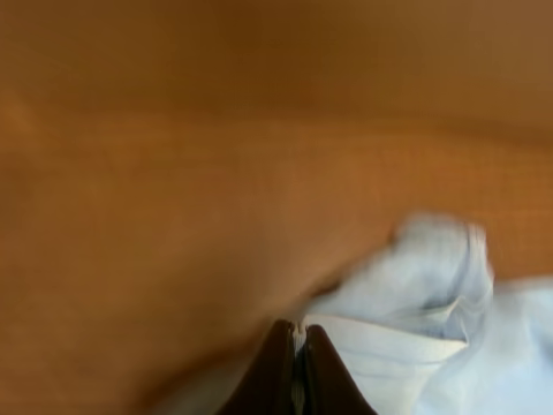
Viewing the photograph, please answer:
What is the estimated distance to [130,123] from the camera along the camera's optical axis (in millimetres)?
215

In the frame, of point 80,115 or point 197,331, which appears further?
point 80,115

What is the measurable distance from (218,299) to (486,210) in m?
0.158

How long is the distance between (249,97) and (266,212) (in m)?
0.074

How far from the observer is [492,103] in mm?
219

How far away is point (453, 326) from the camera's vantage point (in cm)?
18.4

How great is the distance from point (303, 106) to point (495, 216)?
0.427 ft

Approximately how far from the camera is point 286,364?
2.73 inches

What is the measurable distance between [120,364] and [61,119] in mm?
136

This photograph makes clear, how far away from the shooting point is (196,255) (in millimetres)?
191

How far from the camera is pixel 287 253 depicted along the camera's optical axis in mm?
193

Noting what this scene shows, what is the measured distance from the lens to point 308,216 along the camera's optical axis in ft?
0.661

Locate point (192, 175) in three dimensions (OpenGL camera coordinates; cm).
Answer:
(-4.5, 1.7, -20.6)

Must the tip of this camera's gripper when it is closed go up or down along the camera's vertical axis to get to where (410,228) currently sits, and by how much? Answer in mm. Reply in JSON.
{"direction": "up", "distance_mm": 22}

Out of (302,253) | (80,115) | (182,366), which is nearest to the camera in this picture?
(182,366)

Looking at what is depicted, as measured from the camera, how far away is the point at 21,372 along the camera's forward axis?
6.60 inches

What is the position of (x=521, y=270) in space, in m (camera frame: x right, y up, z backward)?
(0.135, -0.035, -0.197)

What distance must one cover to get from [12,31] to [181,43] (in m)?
0.081

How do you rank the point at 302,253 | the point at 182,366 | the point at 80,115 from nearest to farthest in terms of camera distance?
the point at 182,366 < the point at 302,253 < the point at 80,115

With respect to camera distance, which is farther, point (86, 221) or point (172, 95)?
point (172, 95)

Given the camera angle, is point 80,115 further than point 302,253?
Yes

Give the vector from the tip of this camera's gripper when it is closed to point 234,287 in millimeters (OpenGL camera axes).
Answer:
(-26, -5, -91)

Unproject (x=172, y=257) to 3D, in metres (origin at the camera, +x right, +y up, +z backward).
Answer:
(-0.051, -0.025, -0.189)

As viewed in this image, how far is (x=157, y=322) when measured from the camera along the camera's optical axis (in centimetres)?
17.8

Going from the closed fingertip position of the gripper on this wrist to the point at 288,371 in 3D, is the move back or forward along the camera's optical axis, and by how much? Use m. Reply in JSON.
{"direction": "back", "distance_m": 0.026}

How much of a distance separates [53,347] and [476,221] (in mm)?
223

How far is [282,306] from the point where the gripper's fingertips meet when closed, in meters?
0.090
